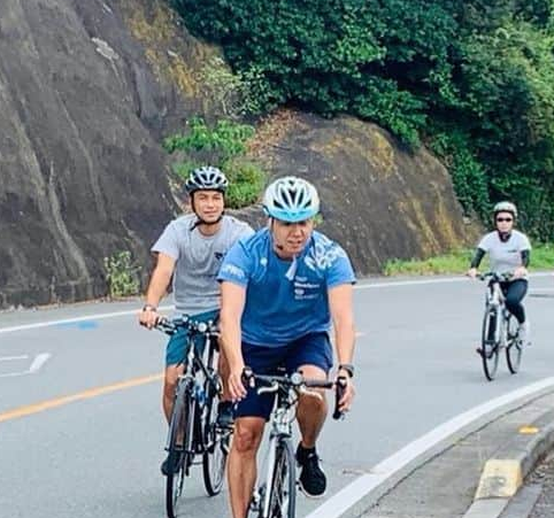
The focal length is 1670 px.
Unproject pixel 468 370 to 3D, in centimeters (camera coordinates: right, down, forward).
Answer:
(205, 120, 1797)

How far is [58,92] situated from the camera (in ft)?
98.8

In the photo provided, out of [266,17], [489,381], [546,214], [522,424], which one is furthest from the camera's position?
[546,214]

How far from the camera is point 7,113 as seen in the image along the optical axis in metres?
28.1

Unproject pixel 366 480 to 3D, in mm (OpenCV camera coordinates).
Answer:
(579, 1442, 10842)

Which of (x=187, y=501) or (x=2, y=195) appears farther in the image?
(x=2, y=195)

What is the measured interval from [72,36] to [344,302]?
82.5 ft

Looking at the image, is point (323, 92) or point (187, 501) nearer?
point (187, 501)

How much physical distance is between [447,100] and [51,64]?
15.3 meters

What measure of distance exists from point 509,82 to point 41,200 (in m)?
18.8

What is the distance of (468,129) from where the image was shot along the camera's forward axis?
44588mm

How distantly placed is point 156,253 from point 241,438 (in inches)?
112

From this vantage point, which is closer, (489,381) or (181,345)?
(181,345)

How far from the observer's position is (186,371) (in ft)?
32.2

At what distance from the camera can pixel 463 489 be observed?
10505mm

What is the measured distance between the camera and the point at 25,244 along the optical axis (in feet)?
86.0

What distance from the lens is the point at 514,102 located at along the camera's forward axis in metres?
43.8

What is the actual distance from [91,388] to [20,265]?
36.3 feet

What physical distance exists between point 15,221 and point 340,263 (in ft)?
62.3

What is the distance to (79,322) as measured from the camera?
22.2 m

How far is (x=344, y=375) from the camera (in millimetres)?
7330

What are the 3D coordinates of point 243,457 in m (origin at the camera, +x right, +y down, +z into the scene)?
(-0.16, 0.93, 7.78)

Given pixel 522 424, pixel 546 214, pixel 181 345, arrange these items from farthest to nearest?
1. pixel 546 214
2. pixel 522 424
3. pixel 181 345
